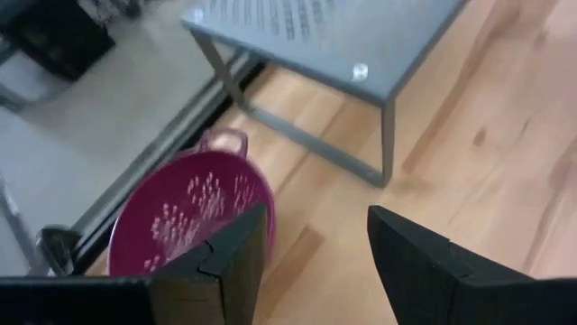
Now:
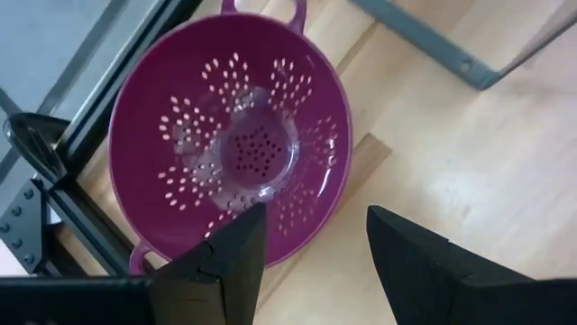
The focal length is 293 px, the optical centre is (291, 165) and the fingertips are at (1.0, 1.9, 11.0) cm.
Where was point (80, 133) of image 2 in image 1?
[89, 242]
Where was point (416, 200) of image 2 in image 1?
[348, 275]
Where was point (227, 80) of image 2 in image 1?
[205, 191]
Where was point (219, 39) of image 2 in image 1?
[197, 165]
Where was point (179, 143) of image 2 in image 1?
[165, 238]
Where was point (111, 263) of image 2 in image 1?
out of view
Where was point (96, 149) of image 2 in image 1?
[99, 254]
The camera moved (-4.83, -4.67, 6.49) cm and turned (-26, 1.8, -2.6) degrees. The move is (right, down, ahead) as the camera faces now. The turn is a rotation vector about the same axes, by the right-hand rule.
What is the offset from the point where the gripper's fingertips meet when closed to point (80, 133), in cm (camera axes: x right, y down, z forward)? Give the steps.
Same point in image 1: (89, 242)
Lens distortion: small
Without the rotation = (89, 242) rotated by (26, -1.8, 2.6) degrees = (76, 97)
Shift in y = 97 - 133 = -36 px
Pixels from centre = 97 - 165 = -68 px
Depth = (focal length × move down - pixels from centre × move ahead) / shift = (293 × (-4.67) - (-68) × 6.49) / (-36) = (-1368.31 - (-441.32)) / (-36) = -926.99 / (-36) = 25.7 cm
Right of the camera ≈ -18.7 cm
Down from the camera ≈ -2.9 cm
From the fingertips = (right, down, depth) - fingertips = (-18.7, -2.9, 25.7) - (1.0, 1.9, 11.0) = (-19.7, -4.8, 14.7) cm
Is that point where the fingertips would close? no
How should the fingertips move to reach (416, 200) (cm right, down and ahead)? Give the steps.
Same point in image 1: (348, 275)
Lens distortion: small
Without the rotation = (348, 275) rotated by (26, -1.8, 2.6) degrees = (333, 139)
Shift in x = 333 - 416 = -83 px
Pixels from centre = 333 - 291 = 42 px
Depth = (focal length × move right - pixels from centre × move ahead) / shift = (293 × (-4.83) - 42 × 6.49) / (-83) = (-1415.19 - 272.58) / (-83) = -1687.77 / (-83) = 20.3 cm
Right of the camera = (x - centre x) × depth / focal length = (416 - 291) × 20.3 / 293 = 8.7 cm
Down from the camera = (y - centre y) × depth / focal length = (200 - 165) × 20.3 / 293 = 2.4 cm
From the fingertips = (right, down, depth) - fingertips = (8.7, 2.4, 20.3) - (1.0, 1.9, 11.0) = (7.7, 0.5, 9.3) cm
Is that point where the fingertips would close? no
